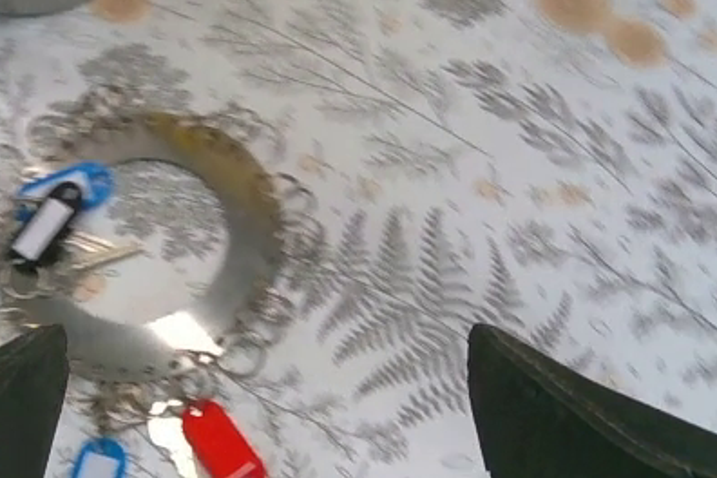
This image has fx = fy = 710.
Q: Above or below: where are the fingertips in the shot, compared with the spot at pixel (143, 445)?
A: Above.
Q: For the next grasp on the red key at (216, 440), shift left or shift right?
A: Left.
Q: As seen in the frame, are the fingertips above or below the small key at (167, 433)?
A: Above.
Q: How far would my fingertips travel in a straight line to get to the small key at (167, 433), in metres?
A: Around 0.179 metres.
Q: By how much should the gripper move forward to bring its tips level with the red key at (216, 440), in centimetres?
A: Around 5.2 centimetres.
